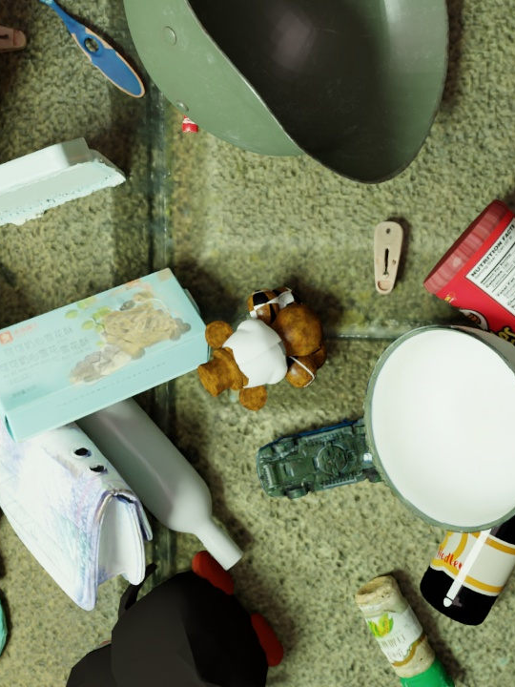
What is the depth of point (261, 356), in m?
0.661
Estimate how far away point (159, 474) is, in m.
0.730
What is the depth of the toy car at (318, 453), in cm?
73.1
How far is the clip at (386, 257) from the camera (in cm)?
70.7
